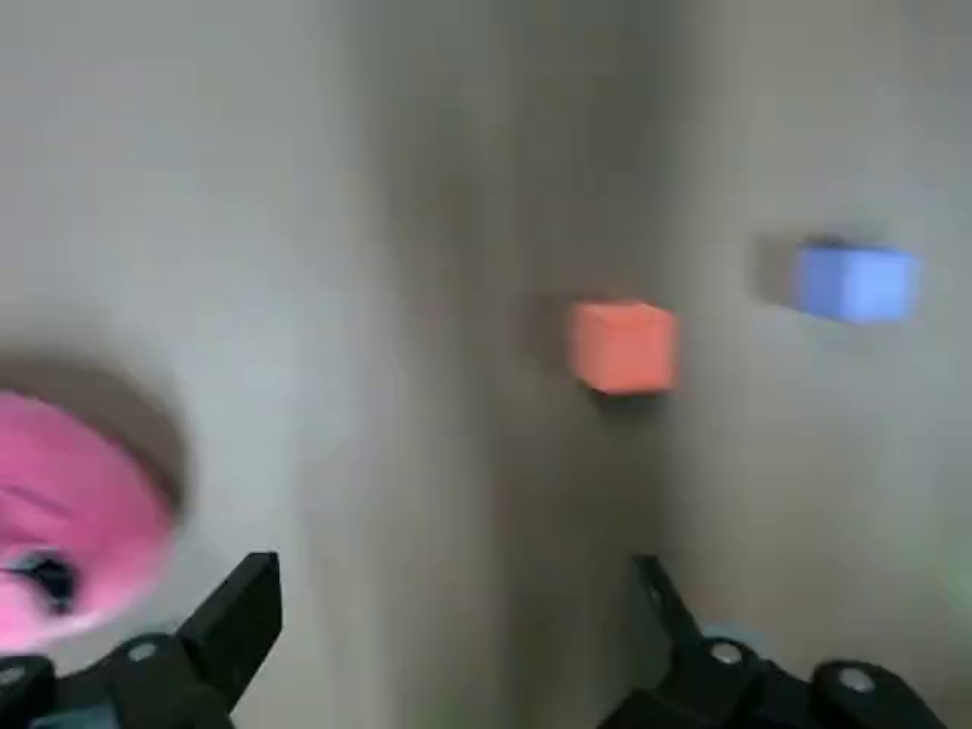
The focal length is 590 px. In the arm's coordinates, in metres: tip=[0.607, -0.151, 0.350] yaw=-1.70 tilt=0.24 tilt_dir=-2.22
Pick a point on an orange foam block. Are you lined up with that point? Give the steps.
Orange foam block: pixel (623, 340)
Spot straight below the gripper: (398, 333)
Error right in the picture ≈ 0.178 m
Error up in the picture ≈ -0.005 m
Picture right, in the arm's axes = (cos(yaw), sin(yaw)) = (cos(-1.70), sin(-1.70)) = (-0.129, -0.992)
Picture up, in the arm's axes = (-sin(yaw), cos(yaw)) = (0.992, -0.129)
Move = error right × picture right + error up × picture up = 0.178 × (-0.129, -0.992) + (-0.005) × (0.992, -0.129) = (-0.028, -0.176) m
Goal = tip + move = (0.607, -0.151) + (-0.028, -0.176) = (0.579, -0.327) m
Distance to move = √((-0.028)² + (-0.176)²) = 0.178 m
Lined up (within 0.02 m)? 0.178 ≥ 0.02, so no
